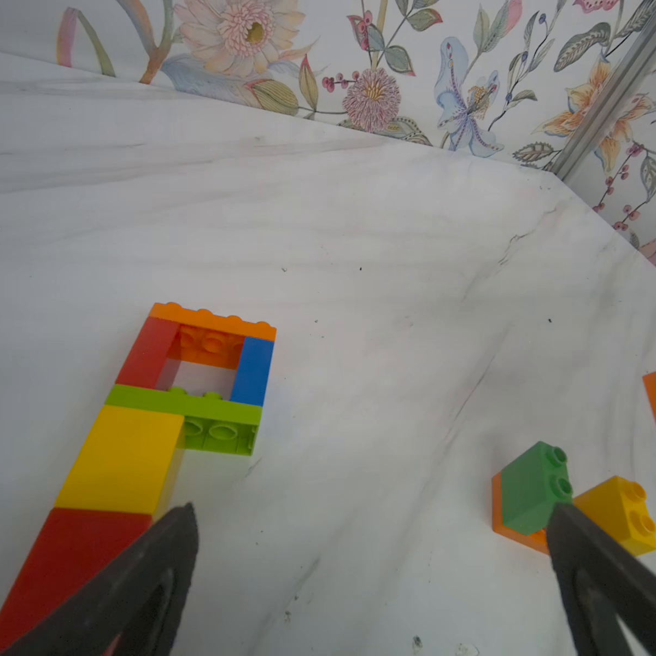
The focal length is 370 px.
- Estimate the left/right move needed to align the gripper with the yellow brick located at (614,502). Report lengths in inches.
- Right: 4.6 inches.
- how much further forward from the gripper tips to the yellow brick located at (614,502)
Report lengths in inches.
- 2.4 inches.
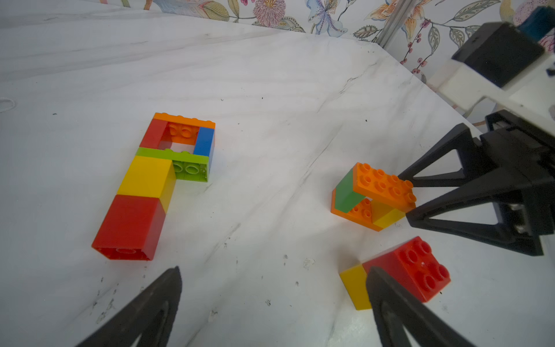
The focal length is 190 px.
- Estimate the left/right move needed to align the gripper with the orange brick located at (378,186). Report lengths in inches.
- Right: 3.9 inches.
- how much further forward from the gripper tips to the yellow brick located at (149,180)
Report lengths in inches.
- 3.2 inches.
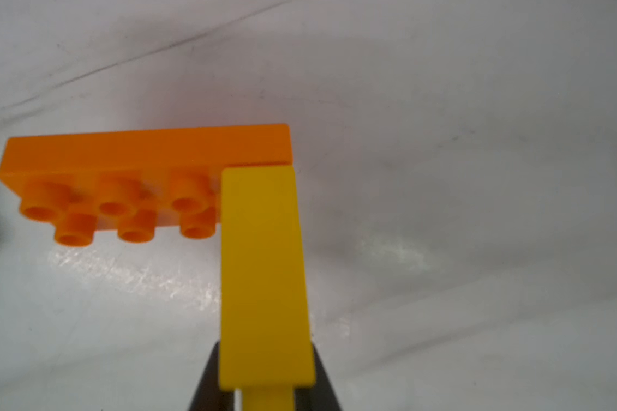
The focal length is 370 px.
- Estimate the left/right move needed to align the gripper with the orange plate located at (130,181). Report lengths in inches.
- Left: 1.3 inches.
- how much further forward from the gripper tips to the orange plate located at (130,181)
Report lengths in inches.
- 0.6 inches.
